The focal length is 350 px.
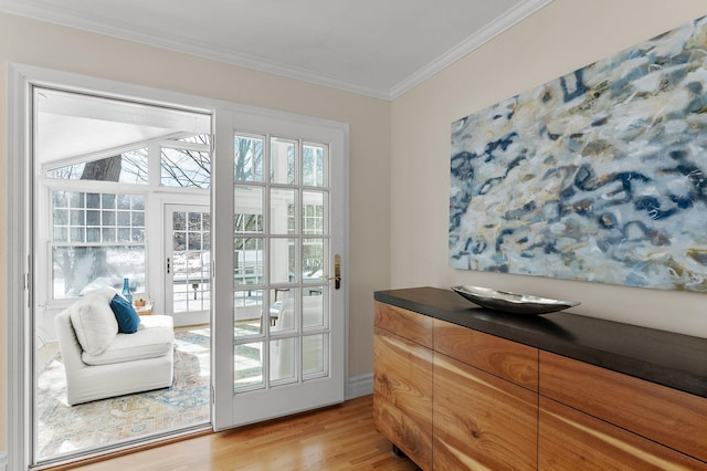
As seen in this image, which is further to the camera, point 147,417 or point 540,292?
point 147,417

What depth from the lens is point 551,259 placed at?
1.69 meters

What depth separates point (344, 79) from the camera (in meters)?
2.70

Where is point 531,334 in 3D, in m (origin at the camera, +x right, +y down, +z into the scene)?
(0.64, 0.36, 1.26)

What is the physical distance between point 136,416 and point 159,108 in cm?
215

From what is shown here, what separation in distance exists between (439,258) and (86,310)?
276 centimetres

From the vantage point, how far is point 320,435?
227cm

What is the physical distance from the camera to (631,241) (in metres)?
1.40

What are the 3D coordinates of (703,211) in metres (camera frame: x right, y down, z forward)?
(1.20, -0.08, 1.21)

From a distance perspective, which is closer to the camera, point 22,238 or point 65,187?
point 22,238

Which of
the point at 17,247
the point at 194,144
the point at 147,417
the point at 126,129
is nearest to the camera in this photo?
the point at 17,247

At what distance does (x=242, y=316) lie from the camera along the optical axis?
239 centimetres

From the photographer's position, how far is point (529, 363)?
4.16 ft

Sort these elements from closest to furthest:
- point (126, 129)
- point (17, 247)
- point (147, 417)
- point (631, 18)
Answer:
point (631, 18) < point (17, 247) < point (147, 417) < point (126, 129)

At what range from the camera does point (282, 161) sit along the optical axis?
2502 mm

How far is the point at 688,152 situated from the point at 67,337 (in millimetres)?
3810

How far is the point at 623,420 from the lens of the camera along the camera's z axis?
1.00 m

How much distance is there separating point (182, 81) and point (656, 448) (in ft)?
9.09

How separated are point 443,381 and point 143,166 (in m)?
5.08

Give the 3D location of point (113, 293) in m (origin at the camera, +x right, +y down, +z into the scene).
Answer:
(-2.33, 0.56, 3.41)

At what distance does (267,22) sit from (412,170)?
4.56 feet

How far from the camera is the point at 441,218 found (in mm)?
2430

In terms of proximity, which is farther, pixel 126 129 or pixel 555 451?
pixel 126 129
